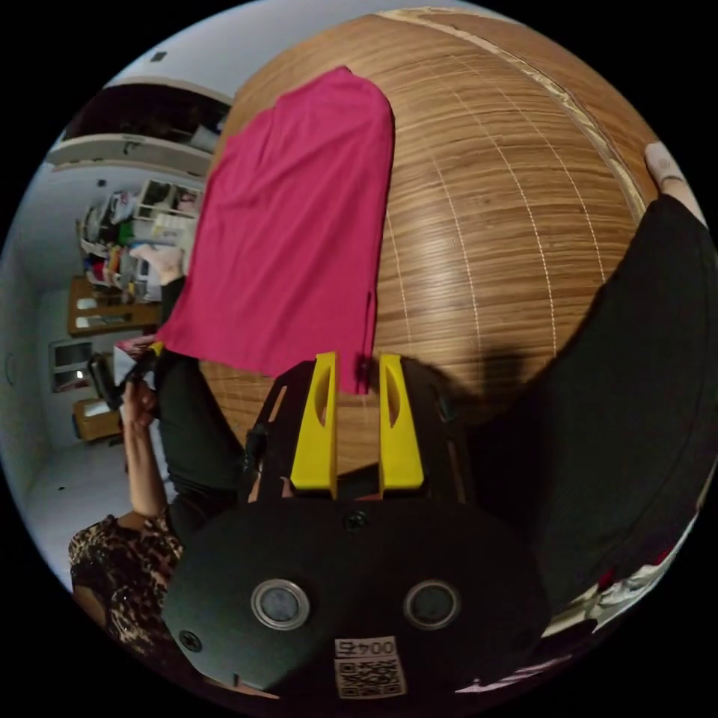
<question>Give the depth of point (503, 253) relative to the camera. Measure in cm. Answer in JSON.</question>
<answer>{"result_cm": 16.4}</answer>
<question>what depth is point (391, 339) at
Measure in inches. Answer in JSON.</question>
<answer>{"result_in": 9.5}</answer>
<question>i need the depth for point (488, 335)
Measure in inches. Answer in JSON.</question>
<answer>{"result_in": 7.5}</answer>
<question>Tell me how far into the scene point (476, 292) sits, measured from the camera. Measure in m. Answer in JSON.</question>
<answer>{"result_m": 0.188}</answer>
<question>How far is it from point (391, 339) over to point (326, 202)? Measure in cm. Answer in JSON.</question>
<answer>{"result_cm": 22.3}</answer>
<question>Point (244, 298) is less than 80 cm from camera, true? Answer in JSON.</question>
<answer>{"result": true}</answer>
